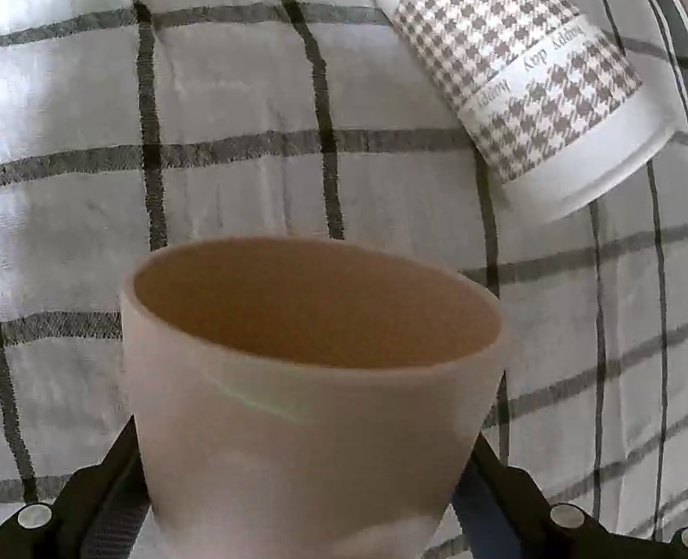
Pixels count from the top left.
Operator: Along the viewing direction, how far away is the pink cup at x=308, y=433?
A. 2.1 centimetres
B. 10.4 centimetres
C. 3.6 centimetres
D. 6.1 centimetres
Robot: D
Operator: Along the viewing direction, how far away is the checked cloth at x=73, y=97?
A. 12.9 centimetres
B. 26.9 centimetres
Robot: A
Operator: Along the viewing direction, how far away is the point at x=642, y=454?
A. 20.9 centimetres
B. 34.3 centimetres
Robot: A
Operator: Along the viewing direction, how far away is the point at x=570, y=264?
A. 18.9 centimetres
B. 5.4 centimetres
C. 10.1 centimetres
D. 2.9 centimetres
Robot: A
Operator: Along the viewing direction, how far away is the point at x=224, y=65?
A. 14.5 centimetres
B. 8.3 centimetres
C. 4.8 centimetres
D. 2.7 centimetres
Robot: A
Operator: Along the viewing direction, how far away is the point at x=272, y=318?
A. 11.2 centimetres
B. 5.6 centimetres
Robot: A
